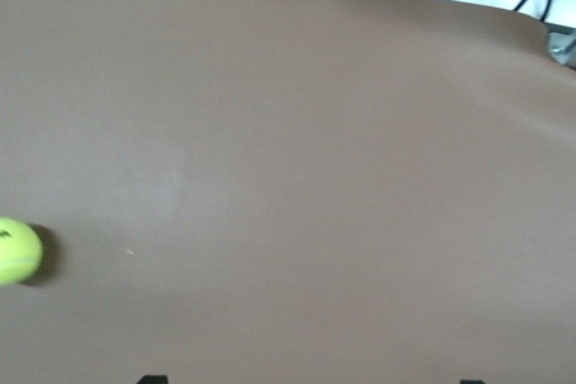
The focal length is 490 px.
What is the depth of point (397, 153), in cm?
55.1
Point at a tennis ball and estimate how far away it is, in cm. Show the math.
Position in the image: (1, 250)
Endpoints: (1, 218), (1, 284)
Size in the image = 284 − 218 = 66 px
Actual size ≈ 6.8 cm
Depth = focal length × actual size / size in the image = 490 × 6.8 / 66 = 50.5 cm
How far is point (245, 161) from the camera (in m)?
0.550
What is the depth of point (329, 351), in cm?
53.7
